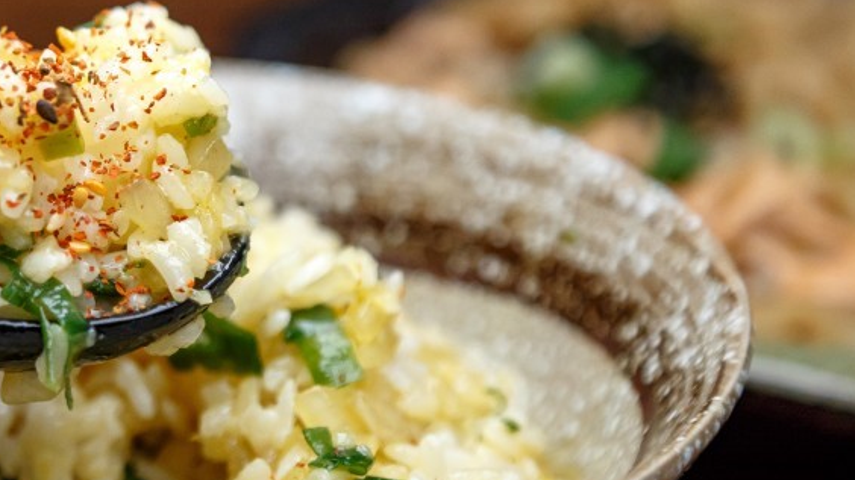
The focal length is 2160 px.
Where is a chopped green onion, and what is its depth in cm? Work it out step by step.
Location: (52, 321)
Edge pixels: (6, 246), (70, 403)
Apparent size = √((70 - 6)² + (403 - 246)²) = 170 px
Actual size ≈ 2.0 cm
Distance from the camera = focal length · actual size / apparent size = 2160 · 2.0 / 170 = 25.4 cm
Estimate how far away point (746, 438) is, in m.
0.306
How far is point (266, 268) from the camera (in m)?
0.280
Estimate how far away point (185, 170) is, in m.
0.253
